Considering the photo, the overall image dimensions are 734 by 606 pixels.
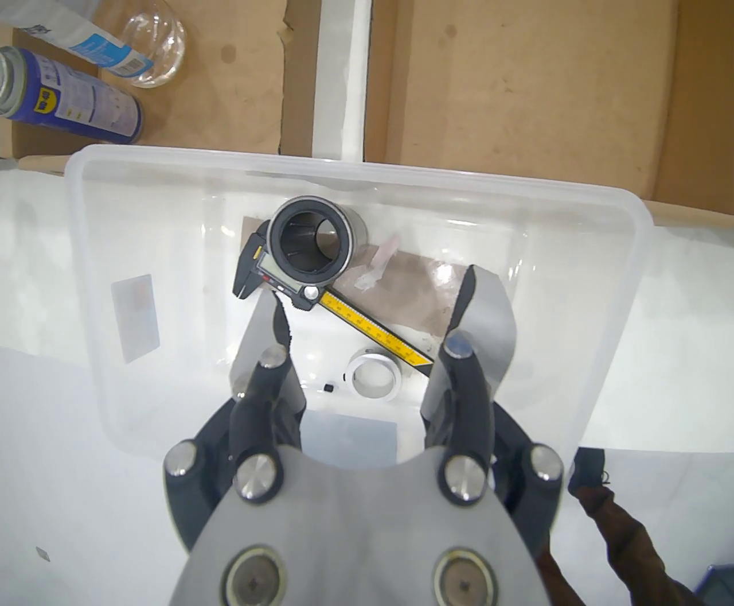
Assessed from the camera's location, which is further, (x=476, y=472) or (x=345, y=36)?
(x=345, y=36)

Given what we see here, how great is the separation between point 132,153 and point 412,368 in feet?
0.784

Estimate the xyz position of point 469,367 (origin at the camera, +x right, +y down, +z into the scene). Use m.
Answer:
(0.031, 0.023, 0.082)

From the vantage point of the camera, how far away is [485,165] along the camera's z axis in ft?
0.644

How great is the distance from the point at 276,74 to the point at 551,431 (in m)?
0.306

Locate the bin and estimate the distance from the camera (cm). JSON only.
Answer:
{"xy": [355, 170], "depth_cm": 12.0}

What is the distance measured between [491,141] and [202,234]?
0.806 ft

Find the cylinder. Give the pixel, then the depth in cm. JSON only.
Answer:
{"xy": [343, 240], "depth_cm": 15.3}

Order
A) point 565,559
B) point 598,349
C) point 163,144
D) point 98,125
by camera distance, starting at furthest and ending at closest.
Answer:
point 565,559 → point 163,144 → point 98,125 → point 598,349

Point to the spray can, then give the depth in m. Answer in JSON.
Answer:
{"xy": [80, 109], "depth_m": 0.167}

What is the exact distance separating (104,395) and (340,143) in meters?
0.241

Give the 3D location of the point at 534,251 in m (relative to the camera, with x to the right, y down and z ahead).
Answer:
(0.131, -0.031, 0.209)

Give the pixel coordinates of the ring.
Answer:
(394, 383)

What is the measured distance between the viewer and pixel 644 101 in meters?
0.173

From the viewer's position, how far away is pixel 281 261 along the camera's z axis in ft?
0.526

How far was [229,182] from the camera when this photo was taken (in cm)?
22.0

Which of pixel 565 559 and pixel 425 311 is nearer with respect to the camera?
pixel 425 311

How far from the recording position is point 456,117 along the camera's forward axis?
0.192 m

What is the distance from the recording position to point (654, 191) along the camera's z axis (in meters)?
0.185

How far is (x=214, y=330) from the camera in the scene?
0.259 m

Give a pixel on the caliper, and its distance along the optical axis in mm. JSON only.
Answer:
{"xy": [343, 313], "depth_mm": 229}

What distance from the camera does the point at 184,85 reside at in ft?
0.678
